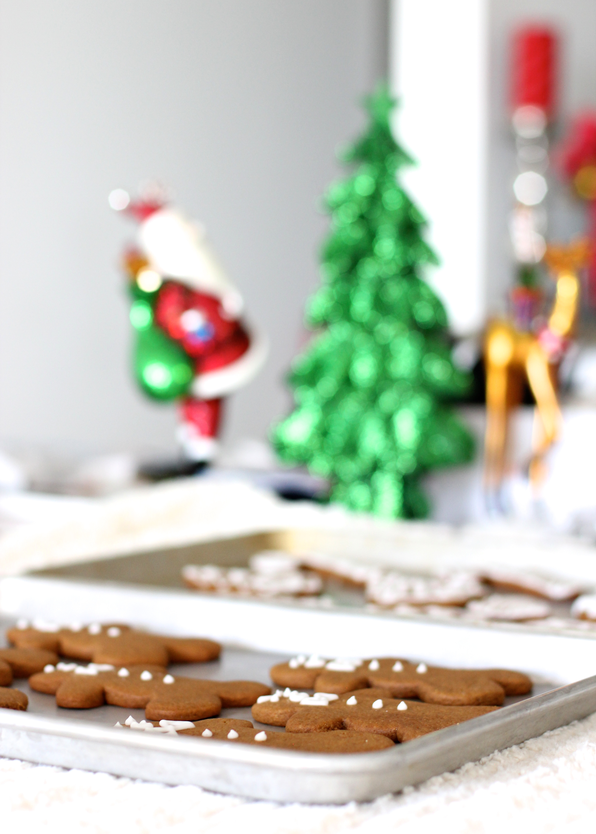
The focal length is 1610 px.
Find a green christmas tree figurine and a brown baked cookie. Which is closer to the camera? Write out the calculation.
Green christmas tree figurine: at (376, 345), depth ≈ 124.8 cm
Brown baked cookie: at (269, 738), depth ≈ 58.5 cm
Depths: 58.5 < 124.8
Closer to the camera: brown baked cookie
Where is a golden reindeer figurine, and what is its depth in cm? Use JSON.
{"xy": [532, 367], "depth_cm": 117.5}
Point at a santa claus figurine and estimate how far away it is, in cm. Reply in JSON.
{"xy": [184, 326], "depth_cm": 104.0}
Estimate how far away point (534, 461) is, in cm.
116.9
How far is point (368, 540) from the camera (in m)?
0.87
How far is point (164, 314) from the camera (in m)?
1.04
